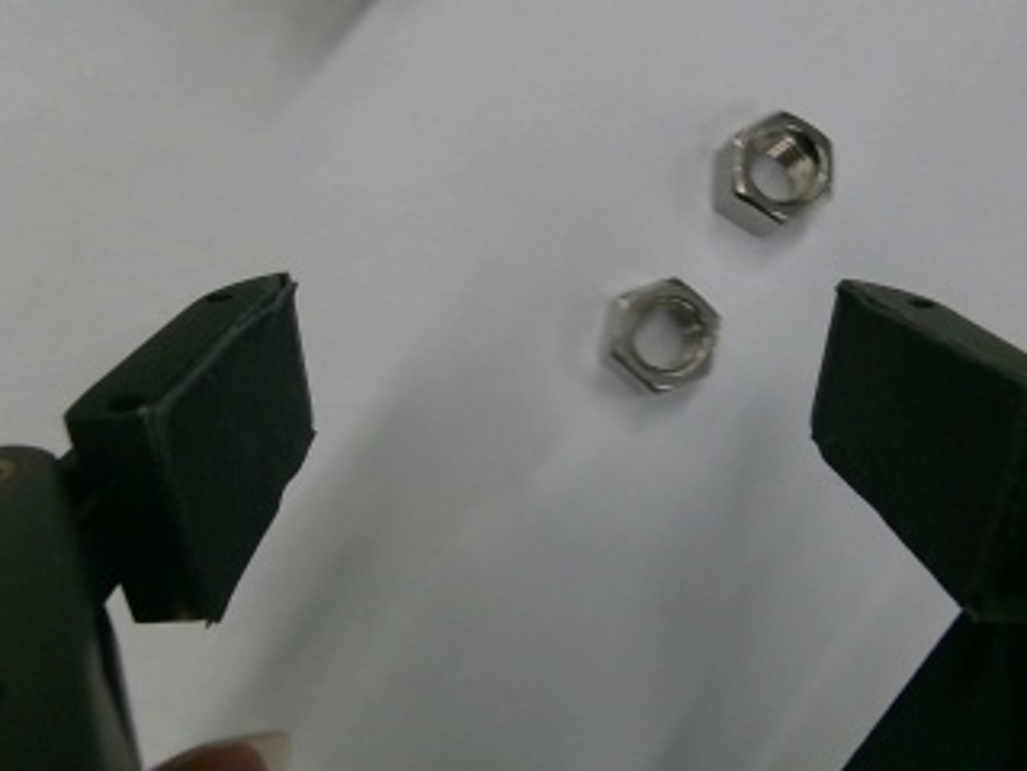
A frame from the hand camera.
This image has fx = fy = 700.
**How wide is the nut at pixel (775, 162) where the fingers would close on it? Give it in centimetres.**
Approximately 2.4 cm.

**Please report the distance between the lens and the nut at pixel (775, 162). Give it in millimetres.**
Approximately 148 mm.

